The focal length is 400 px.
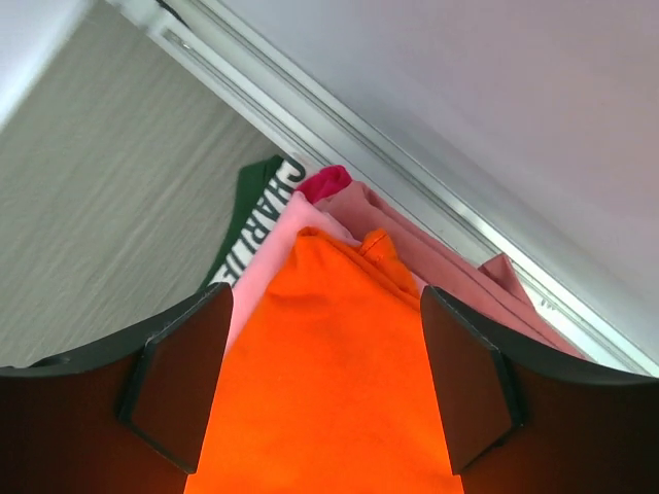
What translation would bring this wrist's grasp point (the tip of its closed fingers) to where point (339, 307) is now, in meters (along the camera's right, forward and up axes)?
(0.007, 0.052, -0.012)

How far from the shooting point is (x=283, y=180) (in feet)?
0.90

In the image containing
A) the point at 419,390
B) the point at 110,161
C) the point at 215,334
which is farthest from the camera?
the point at 110,161

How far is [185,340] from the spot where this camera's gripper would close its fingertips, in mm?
58

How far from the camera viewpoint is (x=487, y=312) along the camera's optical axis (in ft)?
0.70

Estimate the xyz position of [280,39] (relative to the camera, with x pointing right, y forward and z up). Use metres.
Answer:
(-0.036, 0.289, 0.149)

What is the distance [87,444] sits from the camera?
6.5cm

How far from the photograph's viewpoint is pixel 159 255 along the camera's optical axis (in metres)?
0.32

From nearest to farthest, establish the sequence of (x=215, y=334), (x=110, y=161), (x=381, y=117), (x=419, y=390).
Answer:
(x=215, y=334)
(x=419, y=390)
(x=381, y=117)
(x=110, y=161)

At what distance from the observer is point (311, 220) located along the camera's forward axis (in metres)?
0.21

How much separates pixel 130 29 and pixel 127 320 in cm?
23.3

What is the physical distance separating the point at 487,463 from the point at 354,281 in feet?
0.38

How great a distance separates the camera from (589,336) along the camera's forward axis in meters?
0.32

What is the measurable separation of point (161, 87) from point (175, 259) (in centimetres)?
13.7

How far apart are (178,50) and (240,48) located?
0.159ft

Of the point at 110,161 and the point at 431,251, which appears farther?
the point at 110,161

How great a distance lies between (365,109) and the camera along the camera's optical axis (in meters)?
0.29

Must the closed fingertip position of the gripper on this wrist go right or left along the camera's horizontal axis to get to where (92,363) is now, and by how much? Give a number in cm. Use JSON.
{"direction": "left", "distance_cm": 4.0}

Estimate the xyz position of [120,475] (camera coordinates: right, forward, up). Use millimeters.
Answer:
(-41, 77, -45)

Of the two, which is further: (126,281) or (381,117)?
(126,281)

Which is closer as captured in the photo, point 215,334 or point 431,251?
point 215,334

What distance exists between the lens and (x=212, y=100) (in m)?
0.31

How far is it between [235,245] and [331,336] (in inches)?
4.84

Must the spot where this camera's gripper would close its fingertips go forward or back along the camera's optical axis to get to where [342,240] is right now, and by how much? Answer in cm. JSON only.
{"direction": "forward", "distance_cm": 5.6}

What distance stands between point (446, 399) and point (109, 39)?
0.36m

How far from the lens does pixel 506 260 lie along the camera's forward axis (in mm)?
240

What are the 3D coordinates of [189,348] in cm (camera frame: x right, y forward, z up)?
(-3.8, 10.7, -2.7)
